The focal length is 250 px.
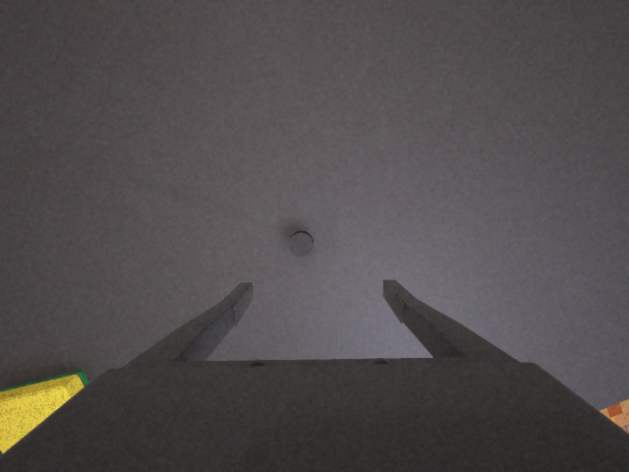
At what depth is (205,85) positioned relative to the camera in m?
0.23

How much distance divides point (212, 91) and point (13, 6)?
0.18 metres

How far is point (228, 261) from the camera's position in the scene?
258mm

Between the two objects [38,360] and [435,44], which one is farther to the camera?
[38,360]

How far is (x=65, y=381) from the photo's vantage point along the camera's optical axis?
264 millimetres

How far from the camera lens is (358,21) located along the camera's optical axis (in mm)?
217

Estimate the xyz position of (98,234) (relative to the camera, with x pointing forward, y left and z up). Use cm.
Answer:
(25.2, 21.5, 0.1)

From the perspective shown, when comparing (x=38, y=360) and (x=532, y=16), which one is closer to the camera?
(x=532, y=16)

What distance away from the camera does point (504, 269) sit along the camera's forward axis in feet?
0.85

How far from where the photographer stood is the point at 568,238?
0.25 metres

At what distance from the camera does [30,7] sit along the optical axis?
0.705 ft

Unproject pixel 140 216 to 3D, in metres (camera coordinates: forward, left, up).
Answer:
(0.249, 0.171, 0.019)

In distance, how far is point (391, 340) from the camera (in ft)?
0.90

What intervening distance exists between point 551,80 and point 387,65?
14.8cm

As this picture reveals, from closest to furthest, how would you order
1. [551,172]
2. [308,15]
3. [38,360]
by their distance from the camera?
[308,15] → [551,172] → [38,360]

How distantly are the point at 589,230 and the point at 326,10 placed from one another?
12.80 inches

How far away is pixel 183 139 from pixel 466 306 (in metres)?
0.33
